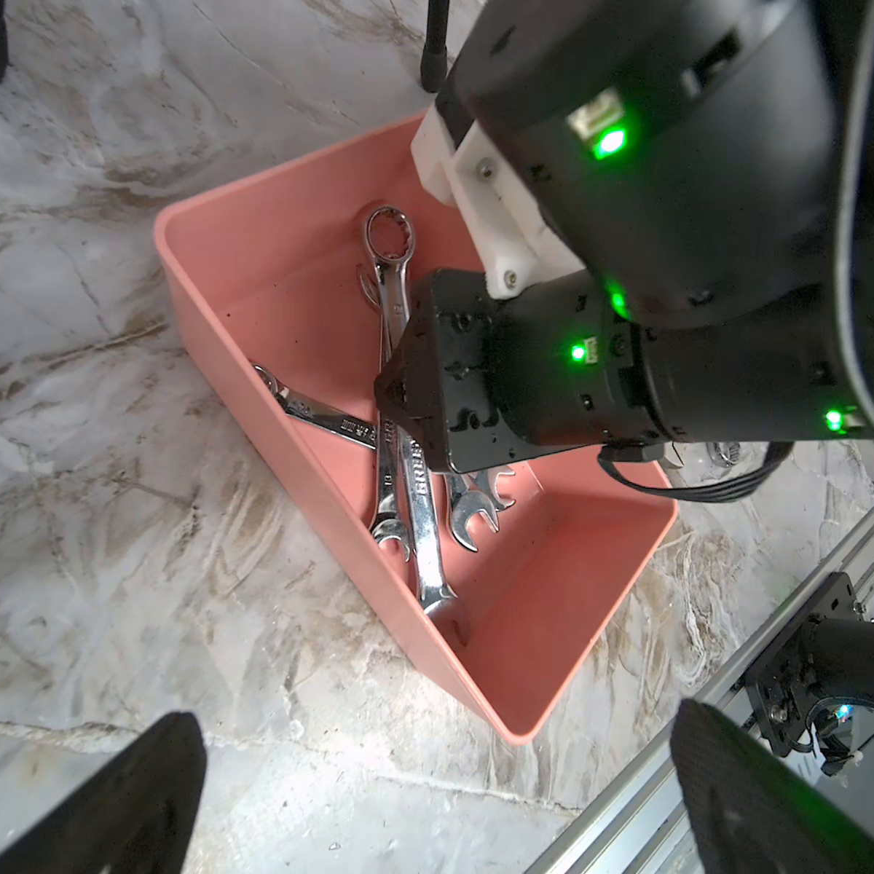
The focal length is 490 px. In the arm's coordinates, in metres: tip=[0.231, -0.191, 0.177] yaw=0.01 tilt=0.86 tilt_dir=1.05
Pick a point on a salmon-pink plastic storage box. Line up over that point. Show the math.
Salmon-pink plastic storage box: at (260, 244)
Spot straight below the gripper: (267, 646)
Error right in the image ≈ -0.026 m
Error up in the image ≈ 0.162 m
Image right, in the arm's axes = (cos(yaw), sin(yaw)) = (cos(0.01), sin(0.01)) = (1.000, 0.010)
Image up, in the arm's axes = (-sin(yaw), cos(yaw)) = (-0.010, 1.000)
Move = error right × image right + error up × image up = -0.026 × (1.000, 0.010) + 0.162 × (-0.010, 1.000) = (-0.028, 0.162) m
New position = tip + move = (0.231, -0.191) + (-0.028, 0.162) = (0.203, -0.029) m
Length of the move = √((-0.028)² + 0.162²) = 0.164 m
Lined up to begin with (within 0.02 m)? 0.164 ≥ 0.02, so no
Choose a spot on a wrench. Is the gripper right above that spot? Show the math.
Wrench: at (469, 502)
Spot straight below the gripper: (267, 646)
Error right in the image ≈ 0.106 m
Error up in the image ≈ 0.070 m
Image right, in the arm's axes = (cos(yaw), sin(yaw)) = (cos(0.01), sin(0.01)) = (1.000, 0.010)
Image up, in the arm's axes = (-sin(yaw), cos(yaw)) = (-0.010, 1.000)
Move = error right × image right + error up × image up = 0.106 × (1.000, 0.010) + 0.070 × (-0.010, 1.000) = (0.105, 0.071) m
New position = tip + move = (0.231, -0.191) + (0.105, 0.071) = (0.336, -0.120) m
Length of the move = √(0.105² + 0.071²) = 0.127 m
Lined up (within 0.02 m)? 0.127 ≥ 0.02, so no
